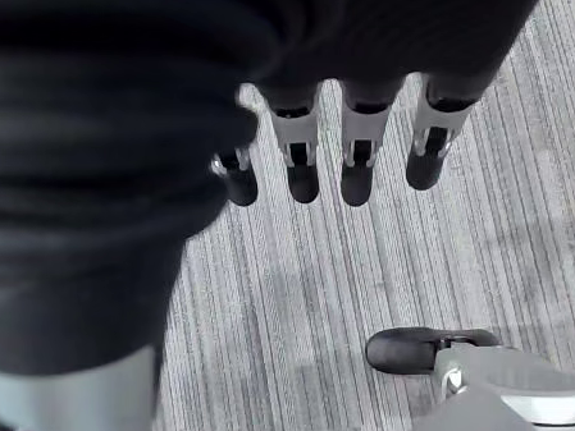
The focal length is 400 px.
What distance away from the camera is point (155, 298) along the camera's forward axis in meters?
0.08

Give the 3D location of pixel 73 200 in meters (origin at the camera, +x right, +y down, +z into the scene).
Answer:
(-0.033, -0.002, 0.066)

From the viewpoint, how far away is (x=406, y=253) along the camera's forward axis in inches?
23.81

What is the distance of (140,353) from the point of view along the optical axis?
3.80 inches

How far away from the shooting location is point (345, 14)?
8.1 cm

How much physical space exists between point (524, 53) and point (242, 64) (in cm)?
72.8

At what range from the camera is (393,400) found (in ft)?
1.87

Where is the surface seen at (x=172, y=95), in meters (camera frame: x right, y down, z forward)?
(-0.018, -0.018, 0.066)

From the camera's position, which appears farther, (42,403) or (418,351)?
(418,351)

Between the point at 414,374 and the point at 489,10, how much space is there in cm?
53.2

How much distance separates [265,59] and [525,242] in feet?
2.06

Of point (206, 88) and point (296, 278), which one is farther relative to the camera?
point (296, 278)

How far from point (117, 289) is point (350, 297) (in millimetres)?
551

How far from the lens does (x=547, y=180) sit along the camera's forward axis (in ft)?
1.97

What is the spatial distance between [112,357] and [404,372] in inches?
20.97

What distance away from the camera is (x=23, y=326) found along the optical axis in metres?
0.07

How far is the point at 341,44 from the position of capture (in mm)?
94

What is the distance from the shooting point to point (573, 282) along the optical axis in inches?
22.36

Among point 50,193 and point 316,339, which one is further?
point 316,339

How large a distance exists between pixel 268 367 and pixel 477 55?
582 millimetres

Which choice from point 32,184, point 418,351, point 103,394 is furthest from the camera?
point 418,351

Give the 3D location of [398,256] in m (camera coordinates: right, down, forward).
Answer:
(0.170, 0.062, 0.605)

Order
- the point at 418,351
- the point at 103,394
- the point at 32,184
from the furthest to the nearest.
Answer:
1. the point at 418,351
2. the point at 103,394
3. the point at 32,184
